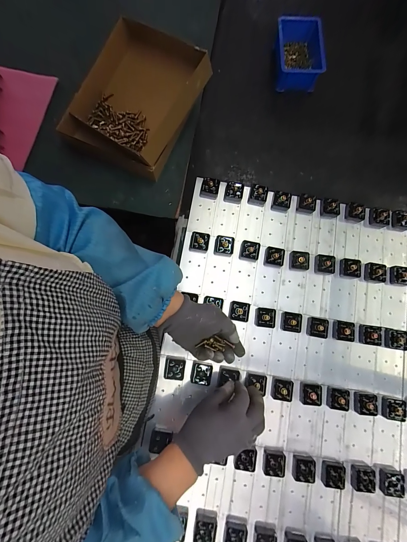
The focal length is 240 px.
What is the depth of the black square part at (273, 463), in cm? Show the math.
Endpoints: (274, 450), (274, 477)
Actual size ≈ 4.6 cm
Size in the image = 477 - 450 = 27 px
Distance from the camera = focal length × actual size / size in the image = 240 × 4.6 / 27 = 40.9 cm
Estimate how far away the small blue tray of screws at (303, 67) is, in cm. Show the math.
Endpoints: (300, 16), (300, 90)
Actual size ≈ 18.0 cm
Size in the image = 90 - 16 = 74 px
Distance from the camera = focal length × actual size / size in the image = 240 × 18.0 / 74 = 58.4 cm
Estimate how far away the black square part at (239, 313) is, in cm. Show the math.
Endpoints: (229, 310), (249, 313)
Actual size ≈ 3.8 cm
Size in the image = √((249 - 229)² + (313 - 310)²) = 20 px
Distance from the camera = focal length × actual size / size in the image = 240 × 3.8 / 20 = 45.6 cm
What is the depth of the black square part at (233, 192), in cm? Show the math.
Endpoints: (235, 182), (232, 202)
Actual size ≈ 4.3 cm
Size in the image = √((235 - 232)² + (202 - 182)²) = 20 px
Distance from the camera = focal length × actual size / size in the image = 240 × 4.3 / 20 = 51.6 cm
